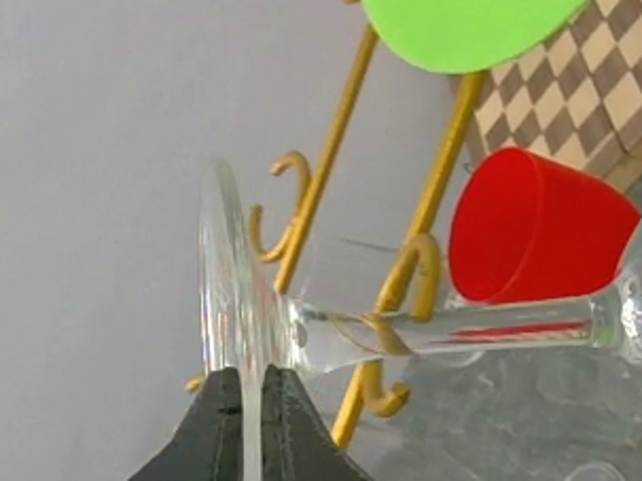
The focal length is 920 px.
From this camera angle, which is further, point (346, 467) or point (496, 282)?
point (496, 282)

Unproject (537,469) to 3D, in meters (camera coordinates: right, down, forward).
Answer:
(0.152, 0.163, 0.652)

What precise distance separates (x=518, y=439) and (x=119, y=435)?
0.374 m

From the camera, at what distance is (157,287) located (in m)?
0.837

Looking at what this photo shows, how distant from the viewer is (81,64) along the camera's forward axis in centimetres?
78.7

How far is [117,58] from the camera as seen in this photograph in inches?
31.36

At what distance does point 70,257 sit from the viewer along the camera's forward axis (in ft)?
2.644

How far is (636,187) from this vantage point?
2.096ft

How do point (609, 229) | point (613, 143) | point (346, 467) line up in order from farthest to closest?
point (613, 143)
point (609, 229)
point (346, 467)

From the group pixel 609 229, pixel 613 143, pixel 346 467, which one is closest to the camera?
pixel 346 467

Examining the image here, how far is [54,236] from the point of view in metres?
0.799

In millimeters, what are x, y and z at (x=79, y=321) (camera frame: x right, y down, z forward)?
(-220, 73, 817)

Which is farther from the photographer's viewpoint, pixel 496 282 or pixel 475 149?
pixel 475 149

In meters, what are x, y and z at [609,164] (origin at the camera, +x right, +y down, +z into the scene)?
(0.195, -0.051, 0.638)

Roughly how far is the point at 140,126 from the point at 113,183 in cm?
5.6

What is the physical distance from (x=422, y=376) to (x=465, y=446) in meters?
0.101

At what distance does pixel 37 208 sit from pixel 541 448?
46.2 centimetres

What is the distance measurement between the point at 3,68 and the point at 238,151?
218mm

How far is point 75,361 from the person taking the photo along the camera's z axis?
0.821 metres

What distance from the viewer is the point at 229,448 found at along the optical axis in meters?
0.104

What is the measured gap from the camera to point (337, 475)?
0.096 metres

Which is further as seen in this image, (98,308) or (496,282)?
(98,308)

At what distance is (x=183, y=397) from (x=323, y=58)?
344 mm
